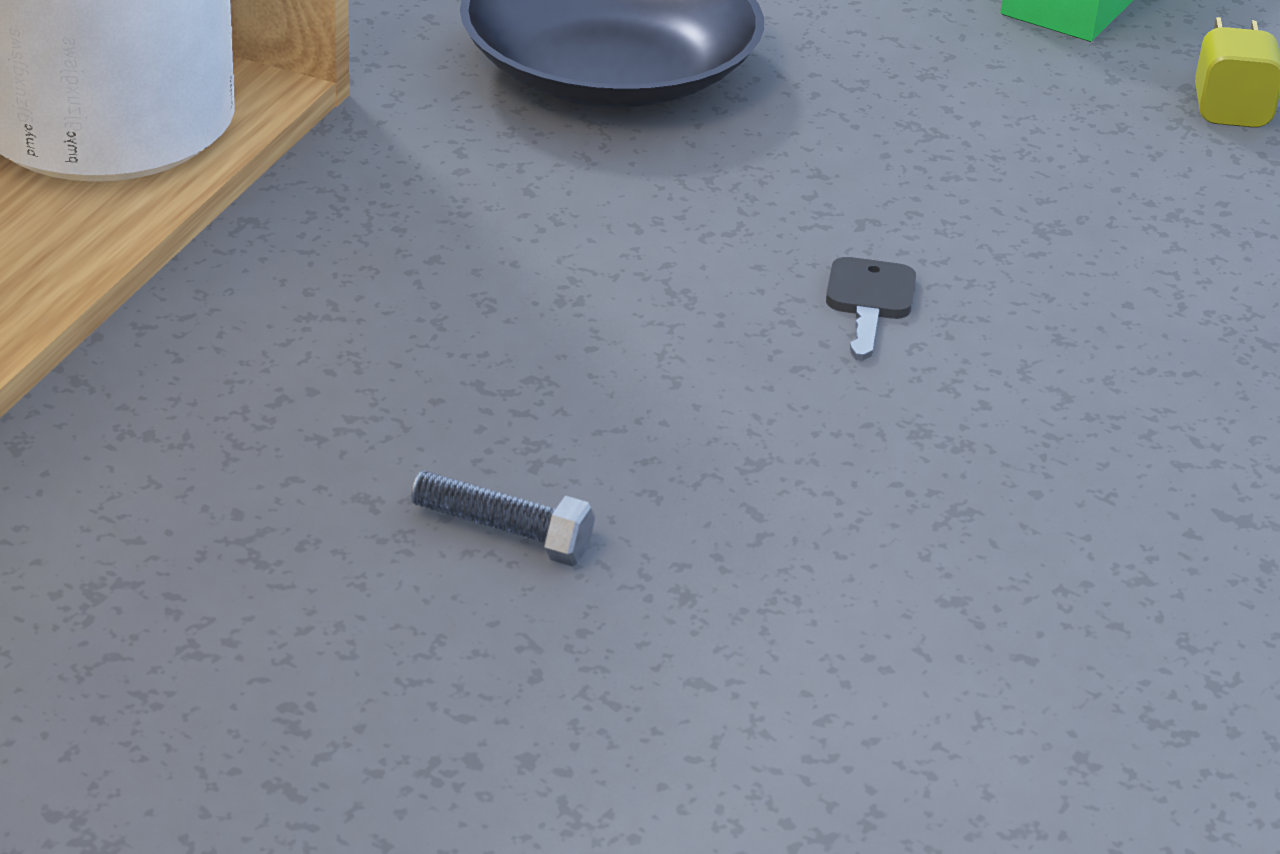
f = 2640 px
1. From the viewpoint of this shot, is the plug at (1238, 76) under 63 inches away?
Yes
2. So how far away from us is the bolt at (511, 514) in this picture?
27.9 inches
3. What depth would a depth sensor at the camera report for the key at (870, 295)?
32.2 inches
